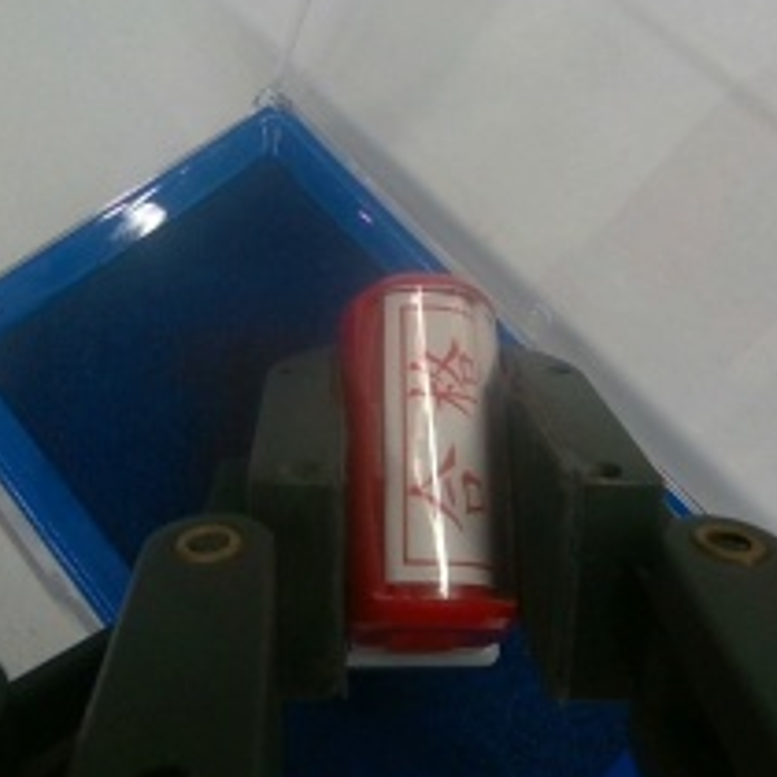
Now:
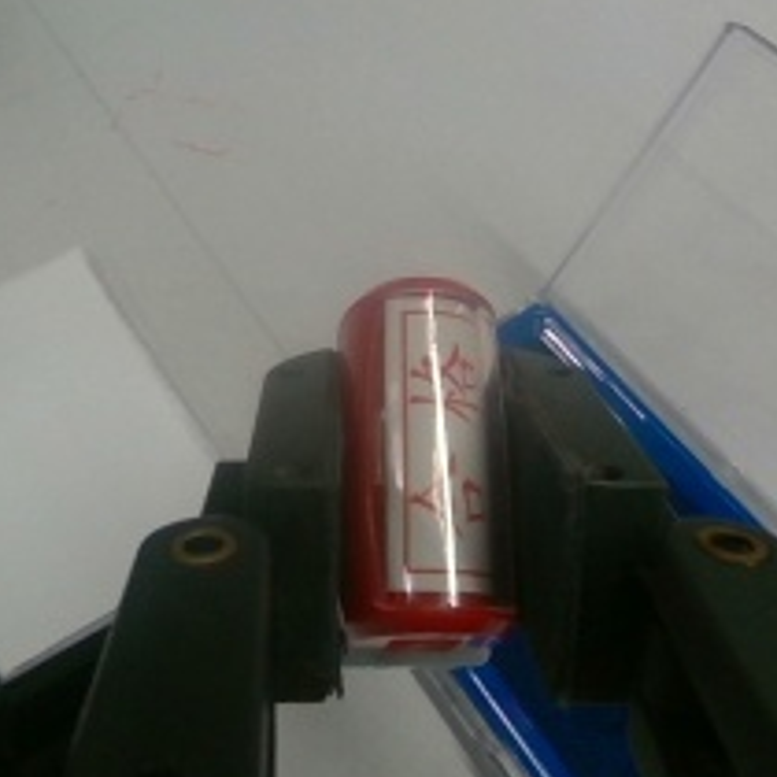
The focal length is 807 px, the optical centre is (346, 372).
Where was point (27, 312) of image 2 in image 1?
out of view
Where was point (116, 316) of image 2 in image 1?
out of view
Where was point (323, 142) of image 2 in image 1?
out of view
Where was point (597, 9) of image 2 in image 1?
out of view
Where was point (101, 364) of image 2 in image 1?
out of view
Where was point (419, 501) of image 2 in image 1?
moved
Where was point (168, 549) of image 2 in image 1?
on the gripper
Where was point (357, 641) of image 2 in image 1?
on the gripper
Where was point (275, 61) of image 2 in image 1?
out of view
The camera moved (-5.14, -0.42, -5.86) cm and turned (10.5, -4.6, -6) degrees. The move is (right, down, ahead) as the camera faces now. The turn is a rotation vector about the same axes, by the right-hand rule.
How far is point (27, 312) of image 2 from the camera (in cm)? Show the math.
In image 1: out of view, so can't triangulate
Estimated depth: about 23.3 cm
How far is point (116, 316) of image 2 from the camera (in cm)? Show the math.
In image 1: out of view, so can't triangulate
Estimated depth: about 23.2 cm
